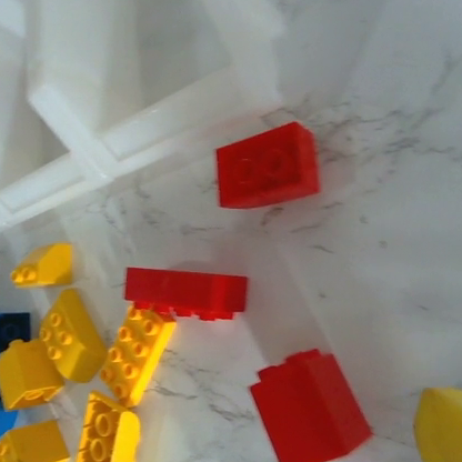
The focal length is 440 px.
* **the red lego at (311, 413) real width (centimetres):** 4.0
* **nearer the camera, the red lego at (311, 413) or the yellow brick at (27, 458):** red lego
